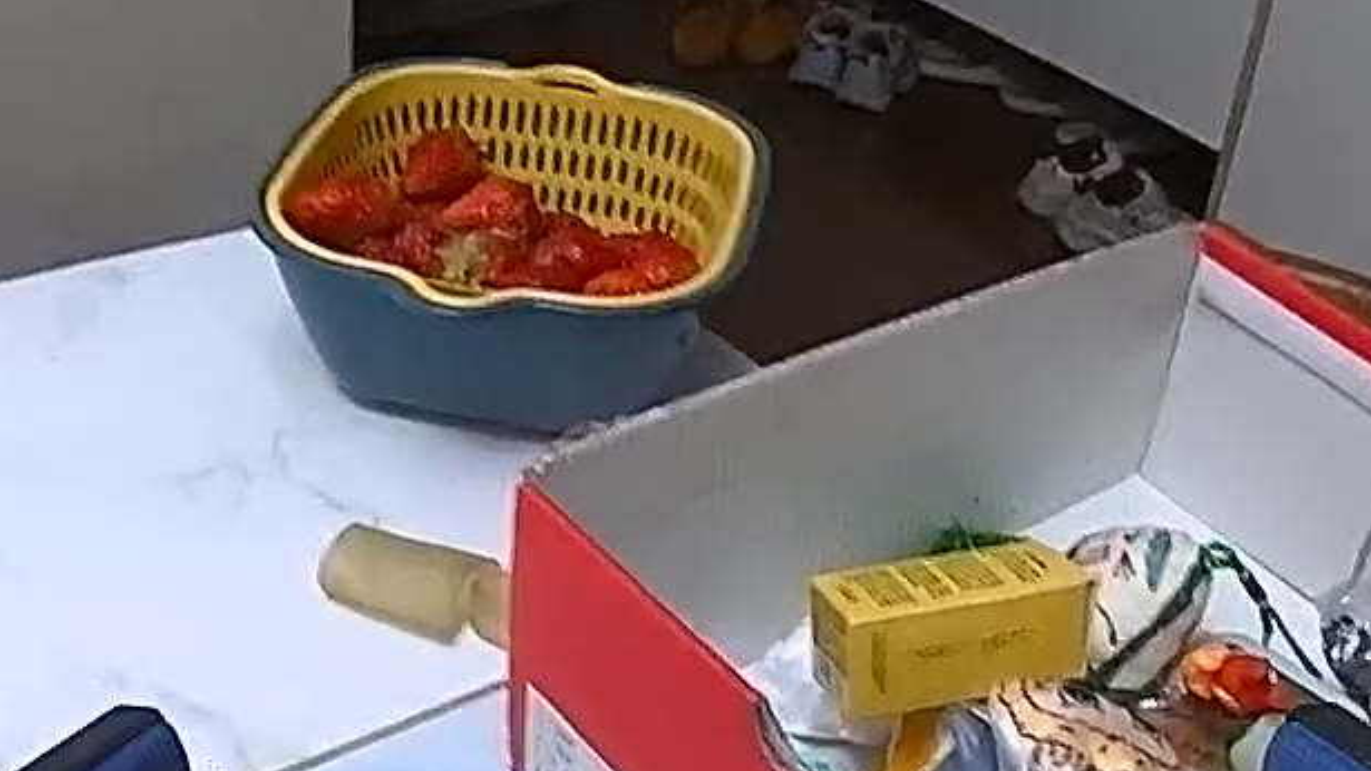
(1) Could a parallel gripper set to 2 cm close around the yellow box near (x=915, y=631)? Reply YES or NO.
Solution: NO
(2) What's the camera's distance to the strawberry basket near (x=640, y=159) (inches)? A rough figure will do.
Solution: About 26 in
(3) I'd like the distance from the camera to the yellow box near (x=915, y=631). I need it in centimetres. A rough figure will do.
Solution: About 42 cm
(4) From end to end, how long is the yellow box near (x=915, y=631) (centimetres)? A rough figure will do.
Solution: About 7 cm
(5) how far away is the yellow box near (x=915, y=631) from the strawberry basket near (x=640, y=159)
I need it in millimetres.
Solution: About 297 mm
